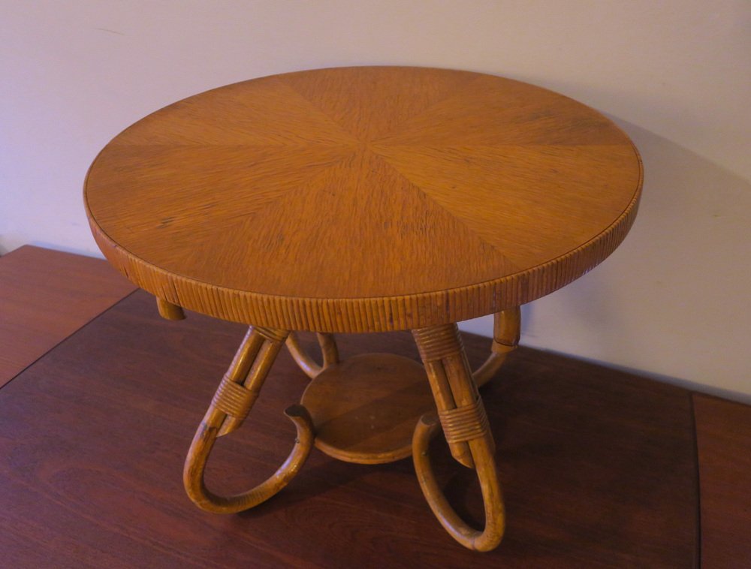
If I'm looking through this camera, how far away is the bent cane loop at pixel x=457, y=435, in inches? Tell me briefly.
Around 43.9 inches.

